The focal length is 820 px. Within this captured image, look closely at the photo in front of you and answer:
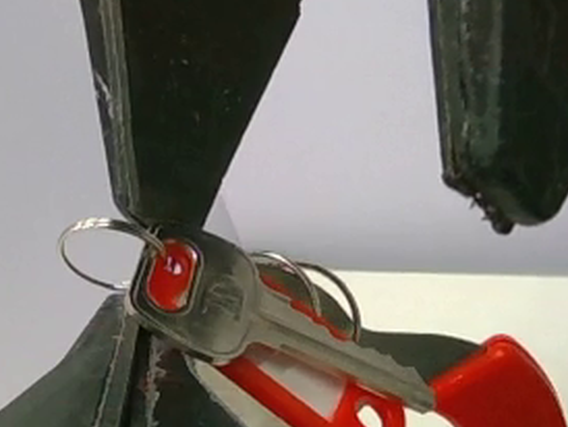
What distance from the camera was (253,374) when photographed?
5.28 inches

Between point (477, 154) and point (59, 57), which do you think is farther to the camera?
point (59, 57)

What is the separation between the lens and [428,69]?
81.4 cm

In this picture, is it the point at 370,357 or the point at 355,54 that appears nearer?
the point at 370,357

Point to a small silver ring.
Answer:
(106, 245)

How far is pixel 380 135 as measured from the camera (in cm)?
88.5

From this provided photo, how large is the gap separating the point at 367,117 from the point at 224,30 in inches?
29.39

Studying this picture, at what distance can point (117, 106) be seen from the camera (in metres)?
0.129

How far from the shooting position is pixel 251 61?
5.86 inches

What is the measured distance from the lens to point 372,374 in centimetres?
14.0

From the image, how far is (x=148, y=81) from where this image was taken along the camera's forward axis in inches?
5.17

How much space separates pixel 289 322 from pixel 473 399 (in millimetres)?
42

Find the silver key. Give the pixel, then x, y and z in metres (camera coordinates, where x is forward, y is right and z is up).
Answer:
(224, 307), at (0.135, -0.010, -0.016)

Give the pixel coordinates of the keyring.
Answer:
(515,423)

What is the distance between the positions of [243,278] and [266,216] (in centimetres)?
90.9

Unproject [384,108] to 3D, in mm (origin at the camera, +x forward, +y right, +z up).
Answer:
(865, 101, 108)

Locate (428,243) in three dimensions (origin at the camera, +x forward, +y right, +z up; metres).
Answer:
(0.921, 0.154, -0.033)

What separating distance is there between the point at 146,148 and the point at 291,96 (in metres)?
0.799

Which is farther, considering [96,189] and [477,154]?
[96,189]

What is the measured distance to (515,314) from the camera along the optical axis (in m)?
0.742
